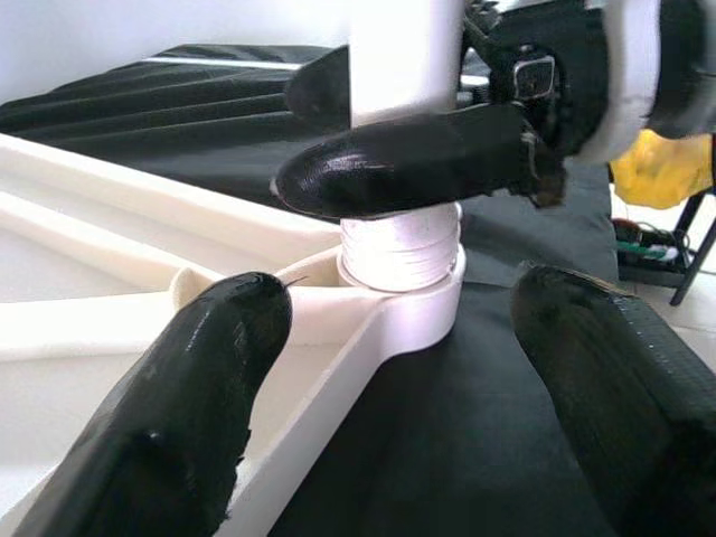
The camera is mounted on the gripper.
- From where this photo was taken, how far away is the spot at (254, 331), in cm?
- 8.2 centimeters, roughly.
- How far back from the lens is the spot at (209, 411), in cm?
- 6.4 centimeters.
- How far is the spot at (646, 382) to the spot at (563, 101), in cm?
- Somewhere around 9.1 centimeters.
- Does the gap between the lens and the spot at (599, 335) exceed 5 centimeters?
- Yes
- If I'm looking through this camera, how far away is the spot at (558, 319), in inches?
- 3.1 inches or so.
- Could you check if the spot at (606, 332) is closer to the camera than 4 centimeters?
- No
